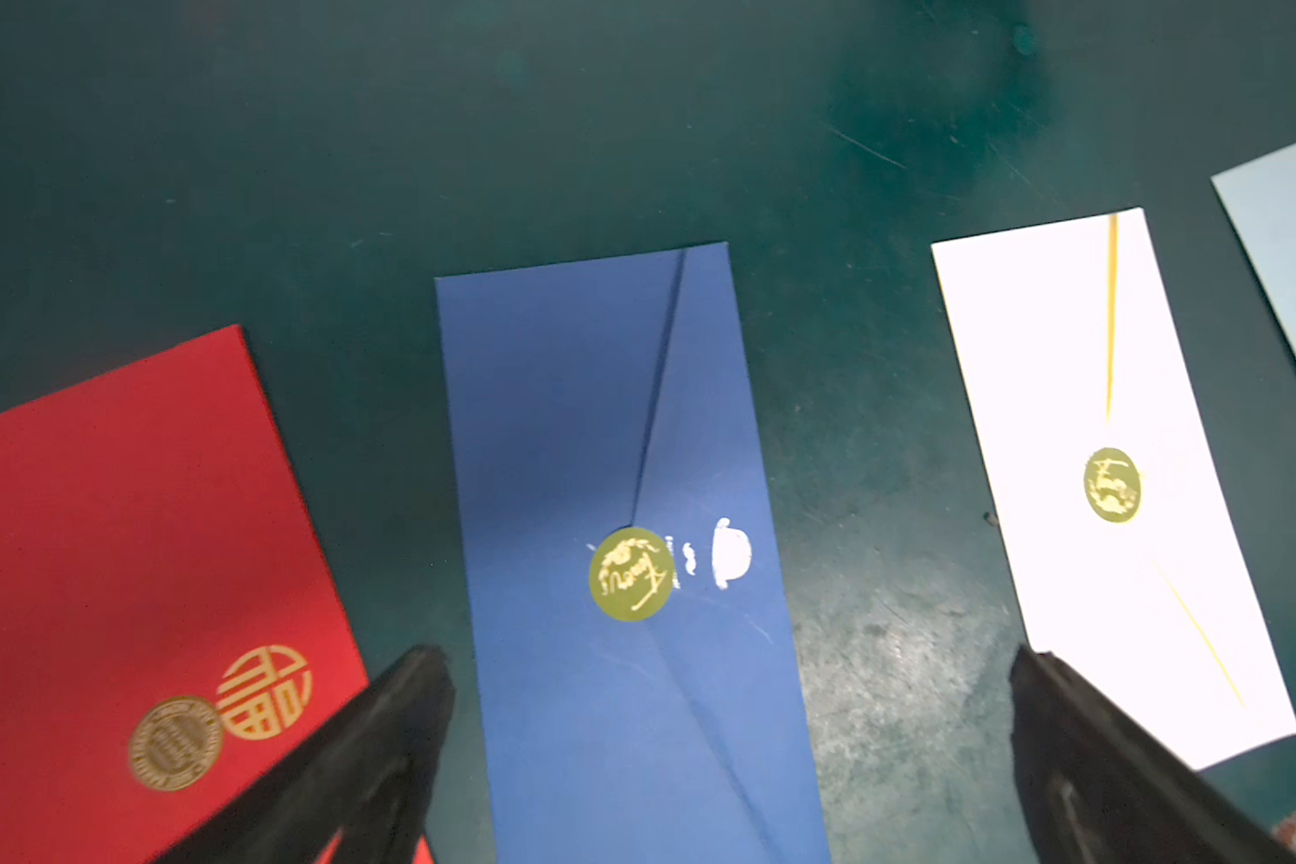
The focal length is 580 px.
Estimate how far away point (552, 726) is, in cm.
19.6
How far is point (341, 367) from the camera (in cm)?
20.3
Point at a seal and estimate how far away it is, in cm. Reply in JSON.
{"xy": [632, 575], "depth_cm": 20.8}
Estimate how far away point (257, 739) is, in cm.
18.1
